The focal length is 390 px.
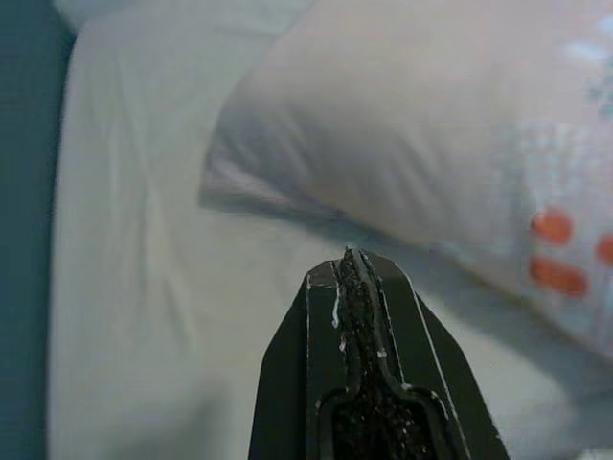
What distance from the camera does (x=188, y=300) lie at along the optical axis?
41.4 cm

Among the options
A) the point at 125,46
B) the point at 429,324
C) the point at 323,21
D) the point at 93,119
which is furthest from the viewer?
the point at 125,46

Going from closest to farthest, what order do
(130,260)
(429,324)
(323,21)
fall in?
(429,324) → (323,21) → (130,260)

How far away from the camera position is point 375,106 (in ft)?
0.964

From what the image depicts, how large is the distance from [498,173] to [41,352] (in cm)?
47.2

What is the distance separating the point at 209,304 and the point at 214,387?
0.084 metres

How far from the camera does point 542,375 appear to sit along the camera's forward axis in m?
0.315

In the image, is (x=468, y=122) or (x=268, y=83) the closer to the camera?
(x=468, y=122)

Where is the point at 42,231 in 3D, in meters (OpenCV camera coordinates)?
(-0.332, 0.000, 0.486)

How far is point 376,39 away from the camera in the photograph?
31.1cm

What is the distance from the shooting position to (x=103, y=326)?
1.352 ft

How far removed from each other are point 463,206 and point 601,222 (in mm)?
80

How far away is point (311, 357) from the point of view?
6.5 centimetres

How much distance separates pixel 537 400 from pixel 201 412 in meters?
0.289

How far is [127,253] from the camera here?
458 millimetres

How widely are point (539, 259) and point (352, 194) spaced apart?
14.8 centimetres

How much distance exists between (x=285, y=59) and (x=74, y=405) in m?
0.383

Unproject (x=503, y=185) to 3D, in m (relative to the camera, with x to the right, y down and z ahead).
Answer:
(0.130, -0.030, 0.252)

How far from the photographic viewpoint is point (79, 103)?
659 mm

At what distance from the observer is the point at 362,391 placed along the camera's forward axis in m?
0.062

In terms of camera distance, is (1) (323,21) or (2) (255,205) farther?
(2) (255,205)

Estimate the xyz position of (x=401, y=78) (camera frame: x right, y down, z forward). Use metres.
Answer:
(0.072, -0.115, 0.289)

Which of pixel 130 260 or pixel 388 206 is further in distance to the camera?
pixel 130 260
